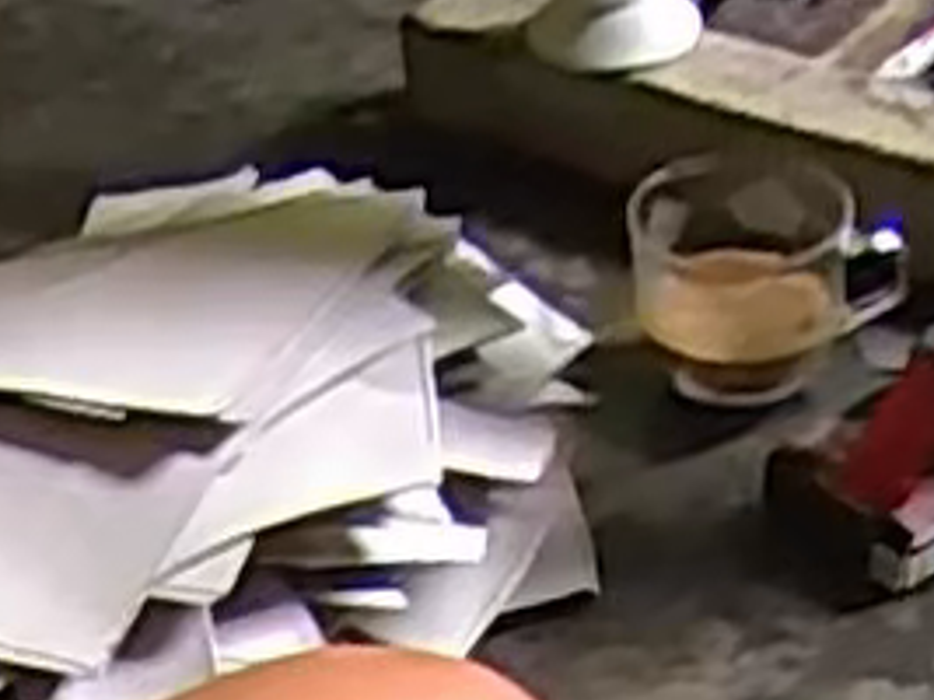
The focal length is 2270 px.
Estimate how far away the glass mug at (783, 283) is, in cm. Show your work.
Endpoints: (632, 281), (907, 281)
Real span ≈ 9.4 cm
Apparent span = 907 - 632 = 275 px
Depth = focal length × real span / apparent span = 2270 × 9.4 / 275 = 77.6 cm
